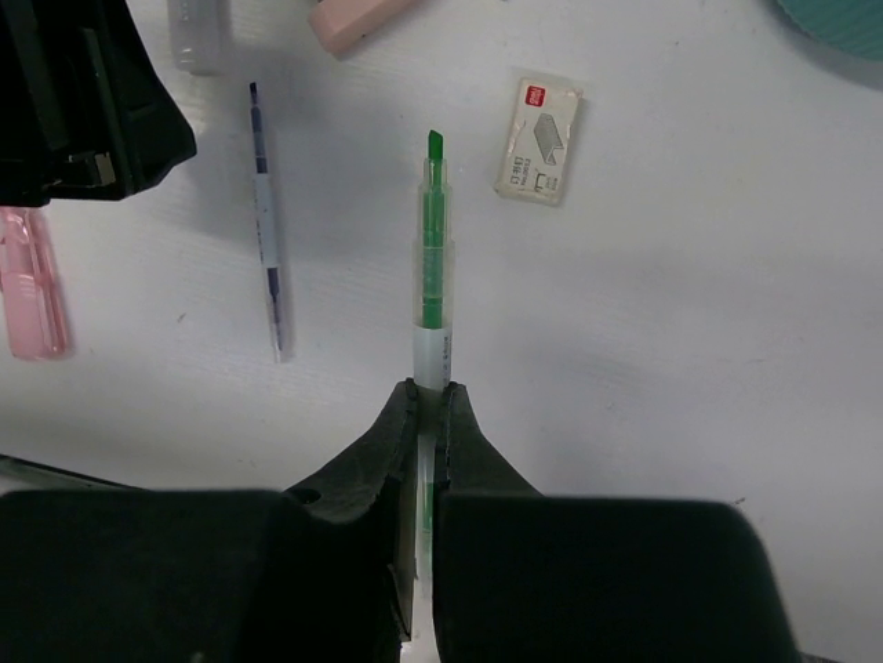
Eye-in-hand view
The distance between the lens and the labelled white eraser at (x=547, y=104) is 25.5 cm.
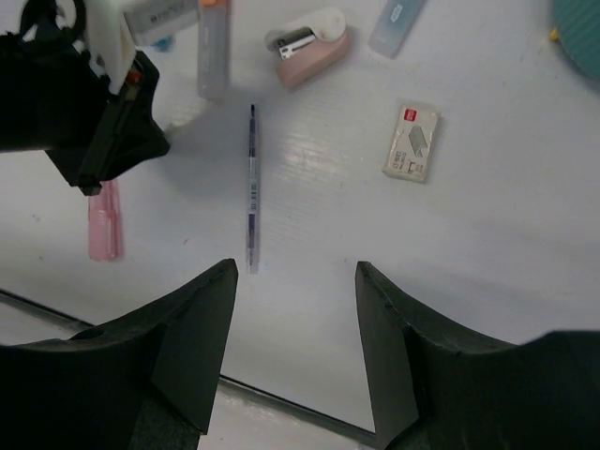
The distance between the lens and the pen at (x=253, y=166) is 31.3 cm.
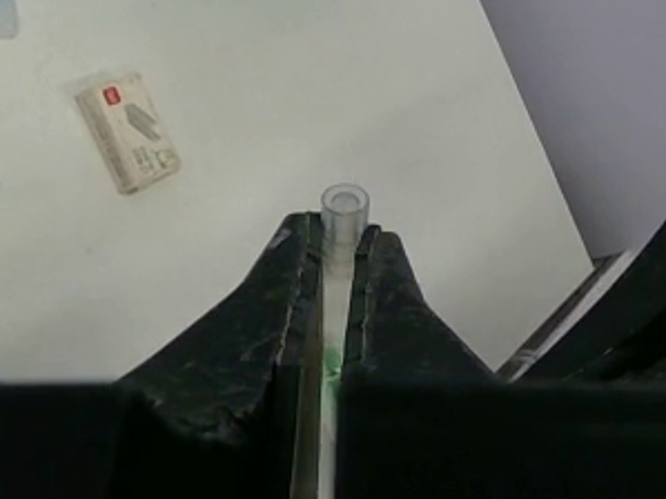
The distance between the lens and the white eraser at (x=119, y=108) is 42.8 cm.
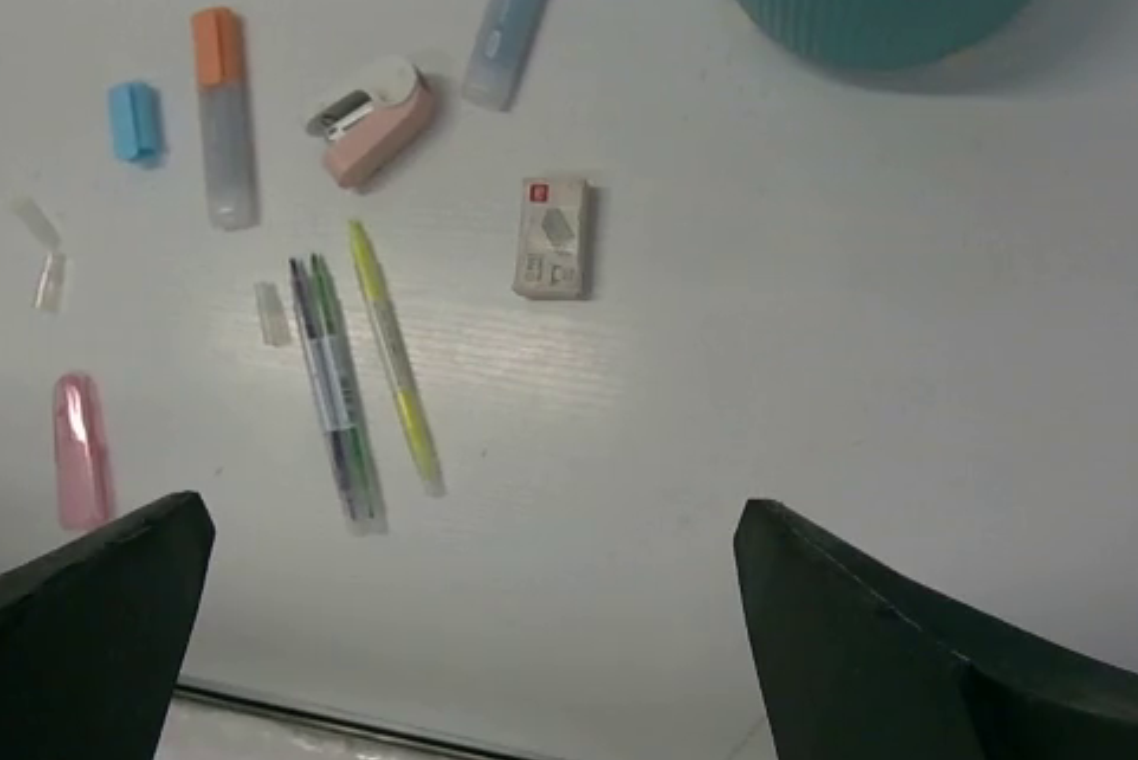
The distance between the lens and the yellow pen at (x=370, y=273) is 46.6 cm.
